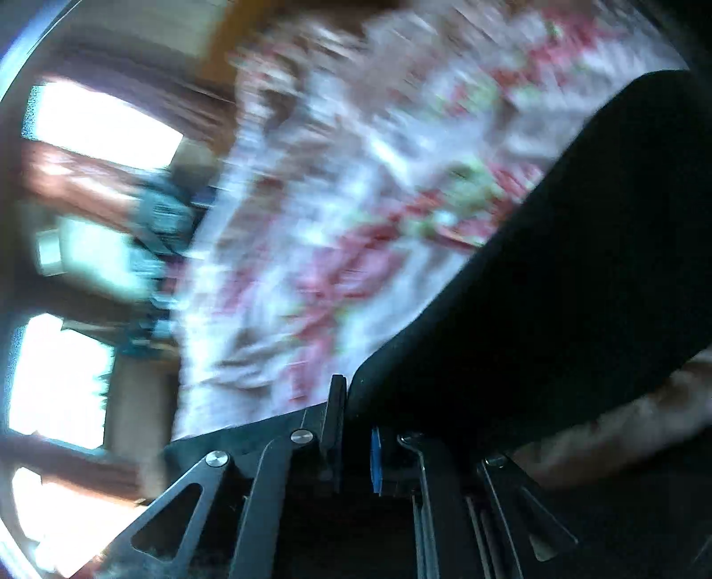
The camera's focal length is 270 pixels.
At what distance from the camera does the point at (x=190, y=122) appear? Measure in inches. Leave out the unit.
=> 43.1
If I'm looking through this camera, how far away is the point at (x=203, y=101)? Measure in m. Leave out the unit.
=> 1.017
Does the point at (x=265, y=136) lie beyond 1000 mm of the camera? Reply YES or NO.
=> NO
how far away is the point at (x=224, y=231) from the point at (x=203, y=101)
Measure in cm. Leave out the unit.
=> 127.0
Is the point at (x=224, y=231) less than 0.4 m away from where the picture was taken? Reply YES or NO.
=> NO
